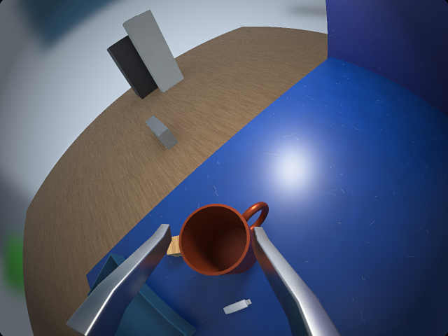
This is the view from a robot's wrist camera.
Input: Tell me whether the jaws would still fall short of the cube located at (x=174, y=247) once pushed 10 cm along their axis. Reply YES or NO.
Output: NO.
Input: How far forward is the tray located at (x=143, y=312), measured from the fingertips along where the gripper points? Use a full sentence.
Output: In the gripper's forward direction, the gap from the tips to the tray located at (x=143, y=312) measures 1.7 cm.
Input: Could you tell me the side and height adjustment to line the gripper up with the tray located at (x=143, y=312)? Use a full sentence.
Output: To center the tray located at (x=143, y=312) on the tool axis, the gripper moves 13.6 cm left and 21.3 cm down.
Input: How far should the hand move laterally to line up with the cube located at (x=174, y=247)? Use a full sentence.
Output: The left/right gap between the gripper fingers and the cube located at (x=174, y=247) measures 6.8 cm left.
